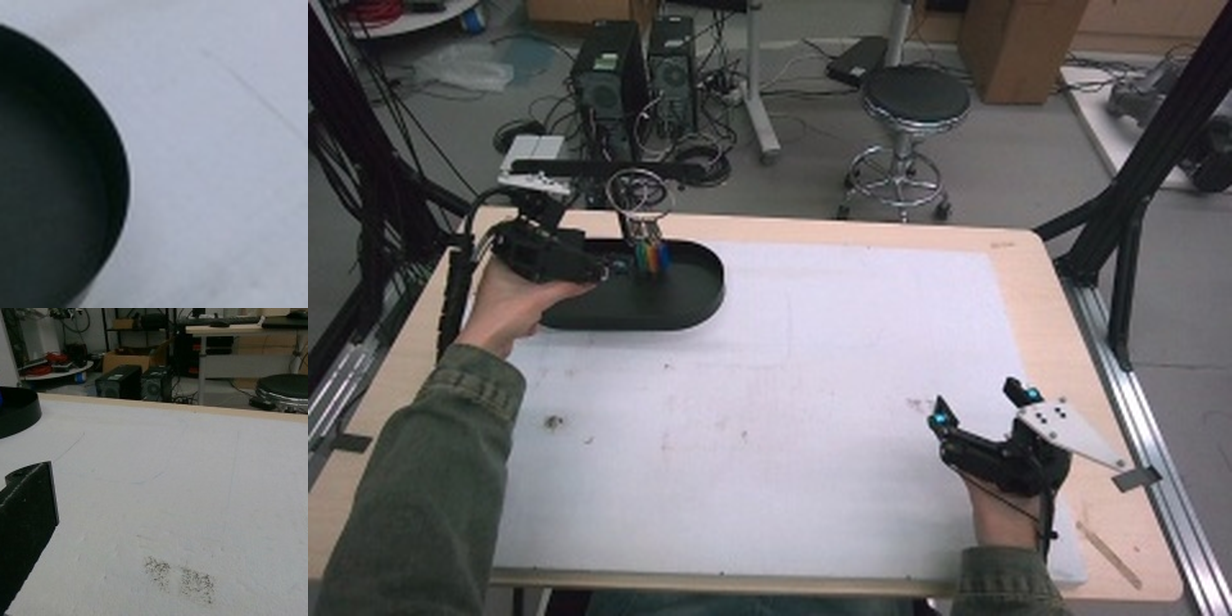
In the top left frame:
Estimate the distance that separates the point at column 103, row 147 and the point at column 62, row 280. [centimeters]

My estimate is 6.1 cm.

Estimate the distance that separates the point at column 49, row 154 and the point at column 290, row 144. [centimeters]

My estimate is 12.4 cm.

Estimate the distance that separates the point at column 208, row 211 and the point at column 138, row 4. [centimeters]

My estimate is 12.9 cm.

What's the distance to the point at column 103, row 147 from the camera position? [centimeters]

Roughly 29.9 cm.

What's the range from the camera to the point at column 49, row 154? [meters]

Roughly 0.306 m from the viewpoint.

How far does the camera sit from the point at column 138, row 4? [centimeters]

Approximately 38.1 cm.

